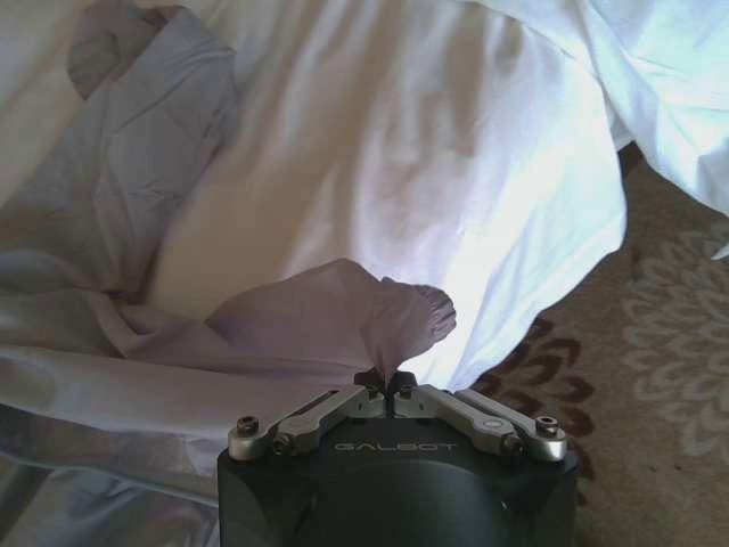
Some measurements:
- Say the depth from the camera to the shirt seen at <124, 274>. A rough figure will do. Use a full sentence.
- The estimated depth of the shirt seen at <124, 274> from the camera is 347 mm.
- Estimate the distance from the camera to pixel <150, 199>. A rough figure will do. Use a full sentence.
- From the viewpoint of this photo, pixel <150, 199> is 355 mm away.
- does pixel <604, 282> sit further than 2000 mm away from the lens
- Nope.
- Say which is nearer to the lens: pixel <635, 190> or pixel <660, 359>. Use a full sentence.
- Of pixel <635, 190> and pixel <660, 359>, the one in front from the camera's view is pixel <660, 359>.
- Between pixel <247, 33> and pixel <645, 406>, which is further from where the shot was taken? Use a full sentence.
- In this photo, of pixel <645, 406> and pixel <247, 33>, the more distant one is pixel <645, 406>.
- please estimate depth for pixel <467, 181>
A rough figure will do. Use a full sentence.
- The camera sees pixel <467, 181> at a depth of 307 mm.
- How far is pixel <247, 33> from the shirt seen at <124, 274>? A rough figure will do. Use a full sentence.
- Going straight from pixel <247, 33> to the shirt seen at <124, 274> covers 264 mm.
